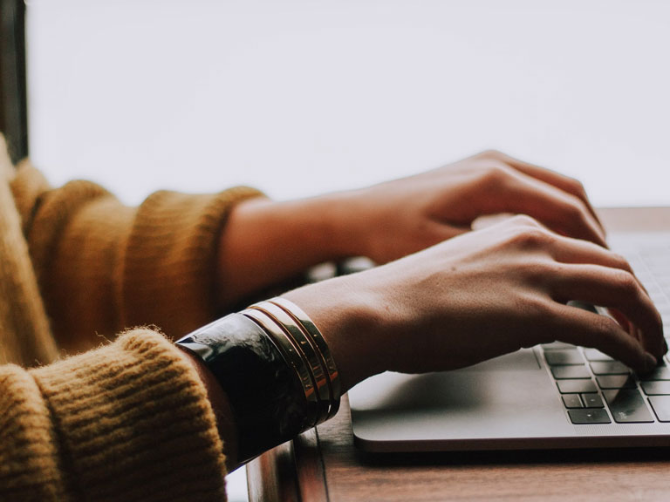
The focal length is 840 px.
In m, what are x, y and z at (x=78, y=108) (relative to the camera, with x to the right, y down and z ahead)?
(-0.39, -0.22, 1.26)

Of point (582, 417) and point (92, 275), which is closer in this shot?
point (582, 417)

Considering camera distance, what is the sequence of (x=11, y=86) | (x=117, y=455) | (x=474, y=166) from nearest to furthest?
(x=117, y=455) < (x=474, y=166) < (x=11, y=86)

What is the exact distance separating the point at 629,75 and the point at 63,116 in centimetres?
84

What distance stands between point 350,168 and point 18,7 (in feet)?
1.76

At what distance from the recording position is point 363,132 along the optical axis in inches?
50.4

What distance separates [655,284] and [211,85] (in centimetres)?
74

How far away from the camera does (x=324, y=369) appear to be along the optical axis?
498mm

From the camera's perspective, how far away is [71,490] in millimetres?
429

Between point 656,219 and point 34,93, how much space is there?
87cm

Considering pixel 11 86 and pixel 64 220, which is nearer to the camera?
pixel 64 220

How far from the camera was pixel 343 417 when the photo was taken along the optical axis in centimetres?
54

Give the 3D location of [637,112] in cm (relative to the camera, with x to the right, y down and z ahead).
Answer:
(44, -20, 125)

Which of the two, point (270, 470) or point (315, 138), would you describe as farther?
point (315, 138)

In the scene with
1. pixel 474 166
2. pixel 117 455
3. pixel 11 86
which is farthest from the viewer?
pixel 11 86

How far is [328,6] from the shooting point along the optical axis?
1219 mm

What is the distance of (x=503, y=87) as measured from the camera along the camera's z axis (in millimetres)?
1245

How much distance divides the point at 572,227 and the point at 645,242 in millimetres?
194

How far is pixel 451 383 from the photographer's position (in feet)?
1.81

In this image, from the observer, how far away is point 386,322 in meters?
0.53

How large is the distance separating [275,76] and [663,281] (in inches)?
27.3

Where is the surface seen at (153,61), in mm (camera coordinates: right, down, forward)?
(-272, -283, 1237)

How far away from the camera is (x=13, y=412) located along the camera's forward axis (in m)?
0.43
